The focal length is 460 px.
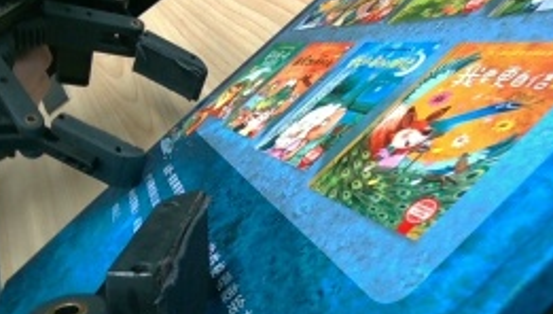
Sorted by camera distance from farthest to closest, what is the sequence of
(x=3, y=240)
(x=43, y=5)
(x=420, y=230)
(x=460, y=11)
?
(x=3, y=240), (x=43, y=5), (x=460, y=11), (x=420, y=230)

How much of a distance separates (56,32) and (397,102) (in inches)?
7.91

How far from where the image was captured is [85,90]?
361 mm

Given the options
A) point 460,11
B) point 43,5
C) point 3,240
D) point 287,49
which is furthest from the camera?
point 3,240

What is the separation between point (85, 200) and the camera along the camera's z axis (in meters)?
0.286

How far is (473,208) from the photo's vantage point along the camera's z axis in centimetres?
6.5

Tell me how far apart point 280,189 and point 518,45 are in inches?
2.24

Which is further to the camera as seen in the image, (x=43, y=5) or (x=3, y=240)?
(x=3, y=240)

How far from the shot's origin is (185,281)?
7.7 cm

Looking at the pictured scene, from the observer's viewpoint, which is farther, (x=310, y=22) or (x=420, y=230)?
(x=310, y=22)

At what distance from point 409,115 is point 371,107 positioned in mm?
15

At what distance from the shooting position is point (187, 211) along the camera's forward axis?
89 mm

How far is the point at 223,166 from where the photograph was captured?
0.521 ft

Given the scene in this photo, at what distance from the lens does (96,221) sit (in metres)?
0.208

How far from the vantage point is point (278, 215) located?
0.321 feet

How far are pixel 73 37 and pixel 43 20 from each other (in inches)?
0.58

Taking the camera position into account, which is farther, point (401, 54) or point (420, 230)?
point (401, 54)

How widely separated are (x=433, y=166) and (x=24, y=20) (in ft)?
0.733

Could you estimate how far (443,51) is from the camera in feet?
0.343

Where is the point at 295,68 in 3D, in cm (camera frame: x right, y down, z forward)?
(0.8, -3.4, 18.4)

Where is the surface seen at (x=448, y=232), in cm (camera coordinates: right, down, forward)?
(2.5, 1.1, 6.5)

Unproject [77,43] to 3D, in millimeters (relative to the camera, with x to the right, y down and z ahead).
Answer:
(-103, -58, 245)
